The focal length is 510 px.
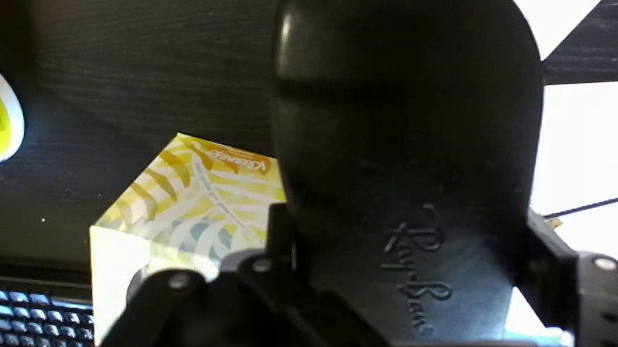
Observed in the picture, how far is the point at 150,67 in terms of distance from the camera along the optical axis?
391 mm

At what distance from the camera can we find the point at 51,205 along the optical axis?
482 millimetres

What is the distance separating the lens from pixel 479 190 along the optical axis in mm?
137

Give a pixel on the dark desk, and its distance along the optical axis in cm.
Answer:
(152, 55), 38.5 cm

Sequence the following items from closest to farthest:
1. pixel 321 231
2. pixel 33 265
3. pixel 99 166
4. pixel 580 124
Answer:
pixel 321 231
pixel 580 124
pixel 99 166
pixel 33 265

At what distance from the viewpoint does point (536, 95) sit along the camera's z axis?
130mm

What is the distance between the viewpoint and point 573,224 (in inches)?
15.11

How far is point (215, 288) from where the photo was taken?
11.9 centimetres

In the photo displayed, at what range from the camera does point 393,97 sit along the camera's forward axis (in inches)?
5.01

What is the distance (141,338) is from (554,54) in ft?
1.057

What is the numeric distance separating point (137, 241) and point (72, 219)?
0.731 ft

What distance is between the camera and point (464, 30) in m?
0.122

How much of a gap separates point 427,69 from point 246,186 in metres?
0.254

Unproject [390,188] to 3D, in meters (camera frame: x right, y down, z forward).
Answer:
(0.022, 0.004, 0.136)

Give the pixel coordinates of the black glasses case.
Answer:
(406, 89)

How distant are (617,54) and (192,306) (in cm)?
32.5

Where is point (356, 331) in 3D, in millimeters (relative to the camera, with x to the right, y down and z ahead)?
(8, 28, 90)

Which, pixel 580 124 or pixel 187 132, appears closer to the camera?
pixel 580 124

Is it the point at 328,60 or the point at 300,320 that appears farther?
the point at 328,60

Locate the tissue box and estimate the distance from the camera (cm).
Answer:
[229, 198], 34.8 cm
